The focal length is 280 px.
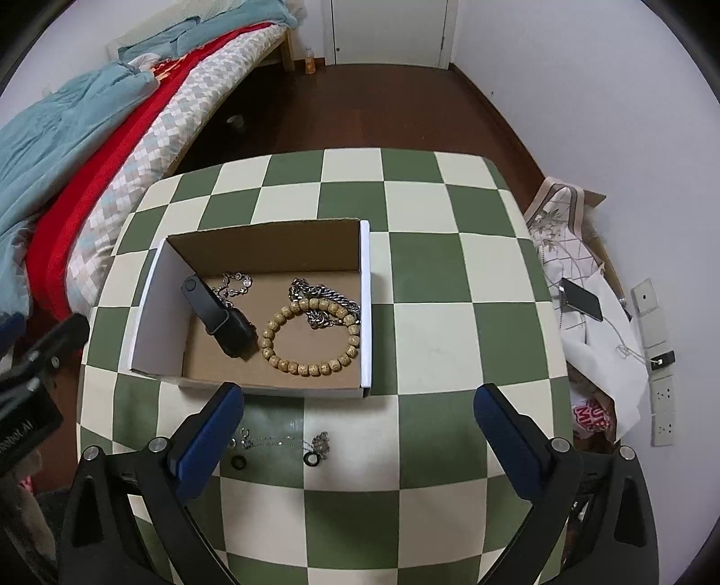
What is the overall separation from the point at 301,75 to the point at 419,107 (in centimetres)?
95.4

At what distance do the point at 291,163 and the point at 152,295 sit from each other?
249 mm

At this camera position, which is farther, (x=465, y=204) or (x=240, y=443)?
(x=465, y=204)

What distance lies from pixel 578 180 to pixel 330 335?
3.329ft

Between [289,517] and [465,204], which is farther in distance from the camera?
[465,204]

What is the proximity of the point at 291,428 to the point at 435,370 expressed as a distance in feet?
0.425

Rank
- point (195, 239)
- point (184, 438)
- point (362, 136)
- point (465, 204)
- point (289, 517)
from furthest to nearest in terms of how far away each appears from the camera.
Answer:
1. point (362, 136)
2. point (465, 204)
3. point (195, 239)
4. point (289, 517)
5. point (184, 438)

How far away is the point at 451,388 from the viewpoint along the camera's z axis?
0.219 metres

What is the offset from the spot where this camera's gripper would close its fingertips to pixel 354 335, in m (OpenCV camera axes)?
(-0.004, -0.011, 0.102)

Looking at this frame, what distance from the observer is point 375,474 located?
0.192m

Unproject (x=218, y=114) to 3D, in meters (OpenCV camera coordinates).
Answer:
(-0.852, -1.167, 1.230)

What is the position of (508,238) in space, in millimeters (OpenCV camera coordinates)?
(173, -77, 280)

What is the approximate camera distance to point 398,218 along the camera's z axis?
28.9cm

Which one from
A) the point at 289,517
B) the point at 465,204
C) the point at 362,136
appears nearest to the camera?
the point at 289,517

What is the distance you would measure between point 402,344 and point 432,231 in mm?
130

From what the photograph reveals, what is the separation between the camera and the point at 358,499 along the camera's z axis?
7.23 inches

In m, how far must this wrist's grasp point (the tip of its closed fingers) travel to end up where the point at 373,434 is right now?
0.102

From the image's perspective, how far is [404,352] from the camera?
0.233m

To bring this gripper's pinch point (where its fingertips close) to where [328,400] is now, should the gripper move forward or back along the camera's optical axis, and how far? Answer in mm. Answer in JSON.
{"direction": "forward", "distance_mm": 88}

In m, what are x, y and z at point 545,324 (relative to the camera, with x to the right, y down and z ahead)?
(0.193, 0.019, 0.239)

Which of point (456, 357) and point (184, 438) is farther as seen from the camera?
point (456, 357)

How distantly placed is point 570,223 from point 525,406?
0.667 m

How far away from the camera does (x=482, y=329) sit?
23.9cm

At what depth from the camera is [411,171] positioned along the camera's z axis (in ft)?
1.056

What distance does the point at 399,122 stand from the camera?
1112 mm

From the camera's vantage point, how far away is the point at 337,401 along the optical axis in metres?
0.217

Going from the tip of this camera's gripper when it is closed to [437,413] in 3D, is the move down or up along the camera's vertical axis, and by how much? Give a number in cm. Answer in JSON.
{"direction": "down", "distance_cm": 5.3}
